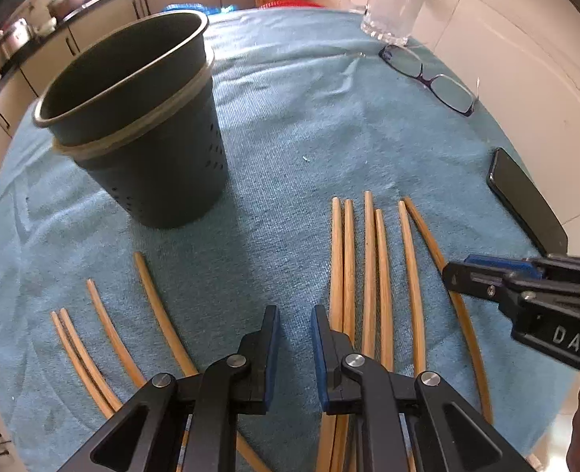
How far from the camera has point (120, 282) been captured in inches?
4.94

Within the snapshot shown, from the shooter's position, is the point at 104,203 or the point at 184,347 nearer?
the point at 184,347

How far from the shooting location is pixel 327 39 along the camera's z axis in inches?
9.25

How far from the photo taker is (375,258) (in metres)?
0.141

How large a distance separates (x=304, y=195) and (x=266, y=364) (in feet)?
0.346

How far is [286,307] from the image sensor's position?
0.424ft

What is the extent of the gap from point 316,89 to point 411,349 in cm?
21.8

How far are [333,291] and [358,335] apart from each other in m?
0.030

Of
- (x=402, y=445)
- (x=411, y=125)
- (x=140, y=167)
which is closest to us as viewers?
(x=402, y=445)

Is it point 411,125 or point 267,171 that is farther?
point 411,125

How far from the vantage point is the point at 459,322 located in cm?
13.0

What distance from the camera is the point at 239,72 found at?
196 mm

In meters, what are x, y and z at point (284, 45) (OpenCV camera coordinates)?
(-0.008, -0.220, 0.221)

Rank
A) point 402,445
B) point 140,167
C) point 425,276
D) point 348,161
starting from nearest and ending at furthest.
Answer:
1. point 402,445
2. point 140,167
3. point 425,276
4. point 348,161

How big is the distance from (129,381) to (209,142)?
143 millimetres

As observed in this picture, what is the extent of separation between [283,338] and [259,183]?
9.5 centimetres

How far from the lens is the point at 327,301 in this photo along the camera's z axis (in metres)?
0.132

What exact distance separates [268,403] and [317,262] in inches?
3.42

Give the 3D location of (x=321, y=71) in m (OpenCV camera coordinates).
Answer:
(0.030, -0.165, 0.204)

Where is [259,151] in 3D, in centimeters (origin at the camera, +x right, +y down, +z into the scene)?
(-2.2, -5.9, 16.4)

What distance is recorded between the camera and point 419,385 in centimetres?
5.9

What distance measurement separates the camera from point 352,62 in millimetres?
217

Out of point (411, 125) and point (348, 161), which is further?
point (411, 125)
